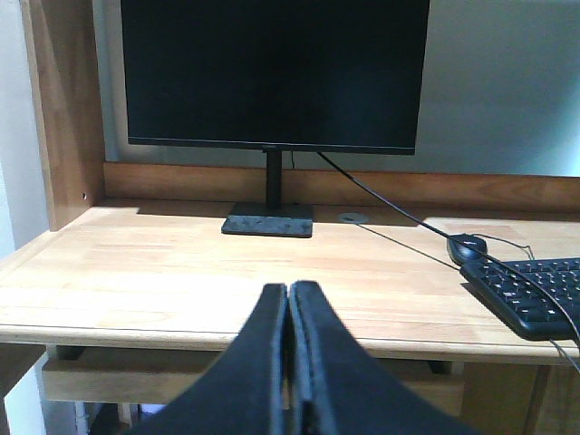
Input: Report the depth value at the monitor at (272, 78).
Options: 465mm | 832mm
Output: 832mm
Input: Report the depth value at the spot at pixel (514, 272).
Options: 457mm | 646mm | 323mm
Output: 646mm
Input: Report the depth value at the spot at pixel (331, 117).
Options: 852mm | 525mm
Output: 852mm
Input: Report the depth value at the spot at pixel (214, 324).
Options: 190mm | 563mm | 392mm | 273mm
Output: 563mm
